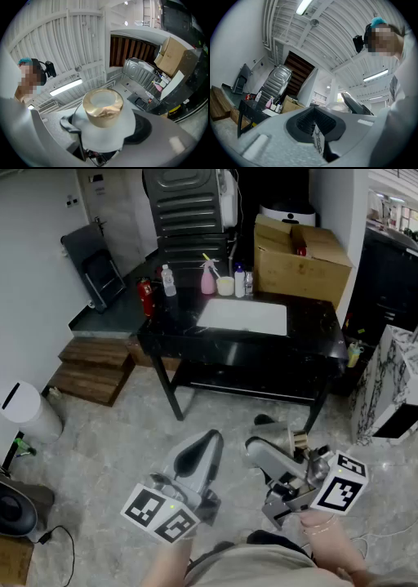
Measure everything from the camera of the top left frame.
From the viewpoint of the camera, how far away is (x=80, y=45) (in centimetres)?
121.4

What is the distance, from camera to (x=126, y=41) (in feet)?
4.97

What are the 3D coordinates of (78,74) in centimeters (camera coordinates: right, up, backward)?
(-100.4, 33.5, -174.0)

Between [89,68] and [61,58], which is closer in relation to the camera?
[61,58]

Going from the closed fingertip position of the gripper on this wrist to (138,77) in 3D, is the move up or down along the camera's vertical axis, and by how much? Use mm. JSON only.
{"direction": "up", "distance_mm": 208}

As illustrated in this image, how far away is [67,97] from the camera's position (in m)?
2.01

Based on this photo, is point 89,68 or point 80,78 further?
point 89,68

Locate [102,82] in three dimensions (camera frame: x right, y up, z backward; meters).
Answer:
(-0.088, 0.016, -2.831)

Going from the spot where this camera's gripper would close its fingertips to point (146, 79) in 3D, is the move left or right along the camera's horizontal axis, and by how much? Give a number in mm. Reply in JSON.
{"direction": "right", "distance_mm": 1087}

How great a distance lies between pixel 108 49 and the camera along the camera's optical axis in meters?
1.56

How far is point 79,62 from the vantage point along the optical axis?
4.951 feet

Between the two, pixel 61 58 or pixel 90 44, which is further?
pixel 90 44

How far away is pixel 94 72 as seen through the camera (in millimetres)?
2136

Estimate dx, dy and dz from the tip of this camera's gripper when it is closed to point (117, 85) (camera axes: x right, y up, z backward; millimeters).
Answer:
(856, -123, -3093)

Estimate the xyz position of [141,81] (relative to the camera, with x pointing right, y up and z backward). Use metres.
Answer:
(1.030, 0.054, -1.189)

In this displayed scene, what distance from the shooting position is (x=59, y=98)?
1729mm

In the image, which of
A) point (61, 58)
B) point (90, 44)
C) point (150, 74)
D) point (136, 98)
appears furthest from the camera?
point (136, 98)

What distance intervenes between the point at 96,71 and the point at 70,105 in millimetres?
2010

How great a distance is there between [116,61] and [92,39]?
137.3cm

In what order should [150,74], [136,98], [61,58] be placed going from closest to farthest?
[150,74]
[61,58]
[136,98]

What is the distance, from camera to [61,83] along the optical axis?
1.51 metres

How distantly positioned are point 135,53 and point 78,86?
9.843 feet

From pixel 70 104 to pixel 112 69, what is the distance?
258.7 centimetres

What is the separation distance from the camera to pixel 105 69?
2086 millimetres

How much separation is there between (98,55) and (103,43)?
1.637 ft

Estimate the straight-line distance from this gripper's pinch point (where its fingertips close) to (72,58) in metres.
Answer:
1.76

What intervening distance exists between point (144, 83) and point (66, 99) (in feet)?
10.38
